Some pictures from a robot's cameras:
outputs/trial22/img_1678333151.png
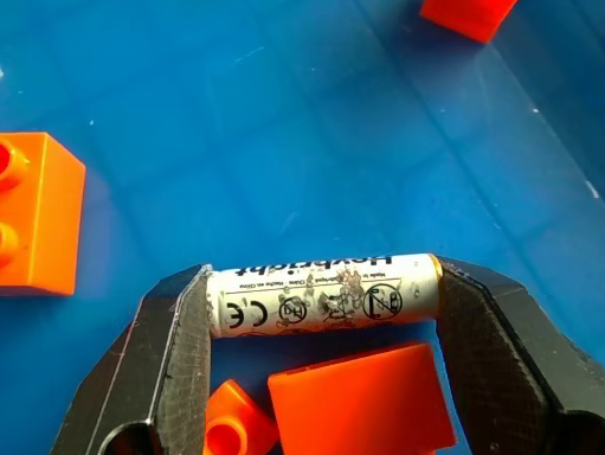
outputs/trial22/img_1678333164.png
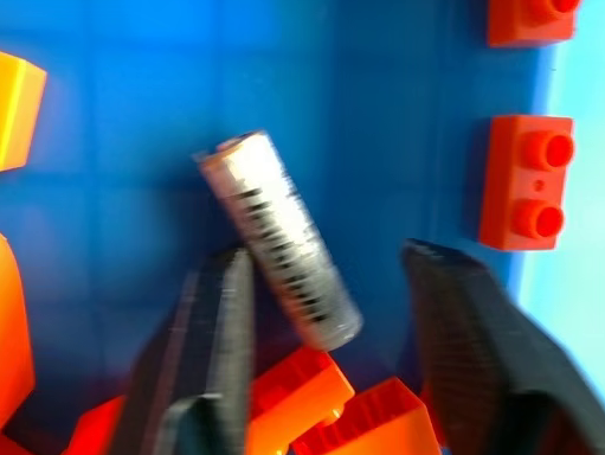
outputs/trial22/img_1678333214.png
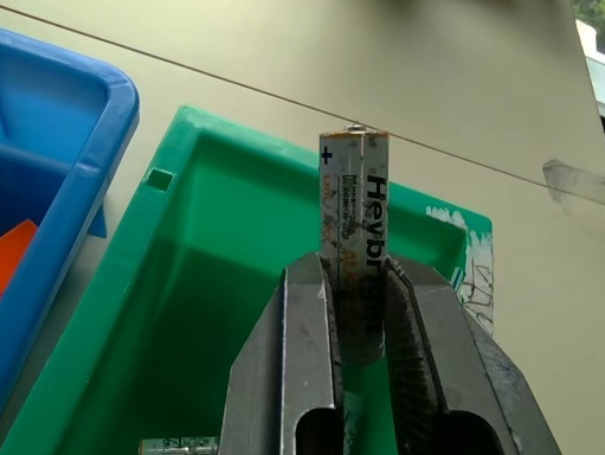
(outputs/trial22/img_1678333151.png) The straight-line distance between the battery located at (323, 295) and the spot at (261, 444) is 1.3 in.
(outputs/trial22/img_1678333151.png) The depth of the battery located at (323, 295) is 3.8 in.
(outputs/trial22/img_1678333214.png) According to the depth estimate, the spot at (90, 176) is 6.0 in from the camera.
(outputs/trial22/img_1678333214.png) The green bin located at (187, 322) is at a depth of 8.0 in.
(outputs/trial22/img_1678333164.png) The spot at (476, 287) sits 2.9 in from the camera.
